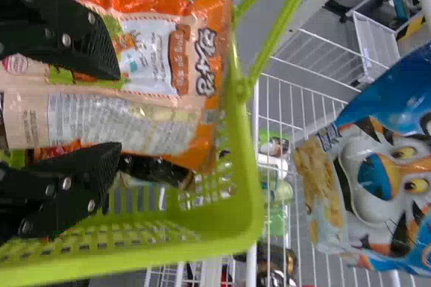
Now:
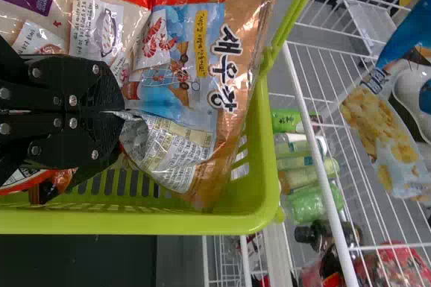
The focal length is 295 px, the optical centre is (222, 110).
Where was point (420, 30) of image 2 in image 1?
[379, 101]
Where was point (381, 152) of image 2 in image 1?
[316, 208]
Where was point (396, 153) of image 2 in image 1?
[327, 214]
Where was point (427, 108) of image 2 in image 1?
[363, 182]
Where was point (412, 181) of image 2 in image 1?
[335, 243]
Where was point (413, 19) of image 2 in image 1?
[375, 89]
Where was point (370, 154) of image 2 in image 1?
[308, 206]
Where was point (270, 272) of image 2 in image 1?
[201, 283]
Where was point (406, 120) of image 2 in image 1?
[343, 186]
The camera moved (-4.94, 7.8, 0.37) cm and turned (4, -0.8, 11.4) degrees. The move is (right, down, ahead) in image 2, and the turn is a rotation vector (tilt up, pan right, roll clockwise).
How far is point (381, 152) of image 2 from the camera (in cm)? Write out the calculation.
Match in image 1: (316, 208)
Lens distortion: small
Corrected for the turn = (316, 208) rotated by (-4, 0.8, -11.4) degrees = (343, 210)
Shift in y = 210 - 152 = 58 px
Pixels from centre = 210 - 110 = 100 px
Depth = (focal length * move down - pixels from centre * move ahead) / shift = (295 * 7.8 - 100 * 0.37) / 58 = (2301 - 37) / 58 = 2264 / 58 = 39.0 cm
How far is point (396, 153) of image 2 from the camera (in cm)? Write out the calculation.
Match in image 1: (327, 214)
Lens distortion: small
Corrected for the turn = (327, 214) rotated by (-4, 0.8, -11.4) degrees = (356, 214)
Shift in y = 214 - 153 = 61 px
Pixels from centre = 214 - 110 = 104 px
Depth = (focal length * move down - pixels from centre * move ahead) / shift = (295 * 7.8 - 104 * 0.37) / 61 = (2301 - 38.48) / 61 = 2262.52 / 61 = 37.1 cm
